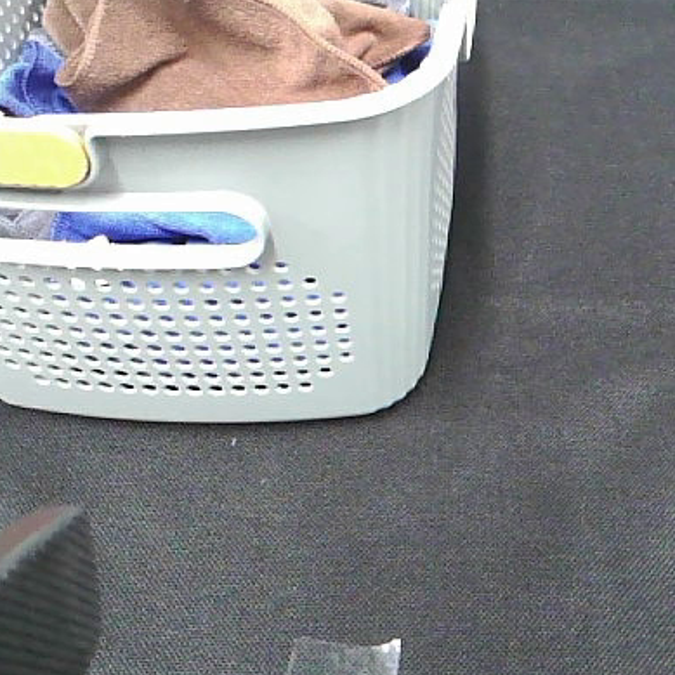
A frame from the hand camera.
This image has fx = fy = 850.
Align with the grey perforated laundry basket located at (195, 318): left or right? Left
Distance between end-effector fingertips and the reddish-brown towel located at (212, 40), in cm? 40.6 cm
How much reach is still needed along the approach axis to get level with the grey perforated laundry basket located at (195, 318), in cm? 23.4 cm
